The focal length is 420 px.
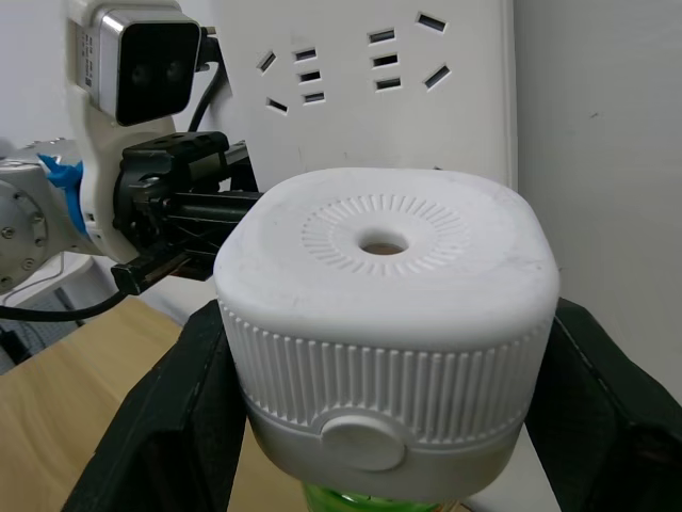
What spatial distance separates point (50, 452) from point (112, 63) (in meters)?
0.494

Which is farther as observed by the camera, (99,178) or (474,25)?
(99,178)

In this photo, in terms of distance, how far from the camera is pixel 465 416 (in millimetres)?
63

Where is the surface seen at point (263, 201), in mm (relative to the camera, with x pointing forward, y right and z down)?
(84, -16, -11)

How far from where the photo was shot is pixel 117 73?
138 millimetres

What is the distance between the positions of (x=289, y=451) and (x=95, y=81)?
0.140 meters

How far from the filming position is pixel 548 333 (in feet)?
0.215

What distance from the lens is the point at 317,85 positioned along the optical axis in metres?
0.127

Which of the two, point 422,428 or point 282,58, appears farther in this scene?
point 282,58

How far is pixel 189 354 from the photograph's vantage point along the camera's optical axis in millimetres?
69

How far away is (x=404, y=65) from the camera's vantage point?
112 mm

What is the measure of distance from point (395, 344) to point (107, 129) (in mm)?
148

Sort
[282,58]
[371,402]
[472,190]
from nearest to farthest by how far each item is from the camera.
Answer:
[371,402] < [472,190] < [282,58]

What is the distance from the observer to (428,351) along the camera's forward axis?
0.191 feet

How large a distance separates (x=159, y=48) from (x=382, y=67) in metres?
0.084

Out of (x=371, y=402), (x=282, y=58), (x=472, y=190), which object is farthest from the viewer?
(x=282, y=58)

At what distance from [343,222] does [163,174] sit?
98 mm

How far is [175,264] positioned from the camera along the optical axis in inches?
6.27

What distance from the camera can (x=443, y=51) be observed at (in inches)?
4.21

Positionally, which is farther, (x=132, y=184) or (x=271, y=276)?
(x=132, y=184)

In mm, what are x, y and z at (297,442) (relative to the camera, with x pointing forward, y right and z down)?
(70, -7, 31)

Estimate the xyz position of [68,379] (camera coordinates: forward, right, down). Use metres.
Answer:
(0.547, -0.361, 0.163)
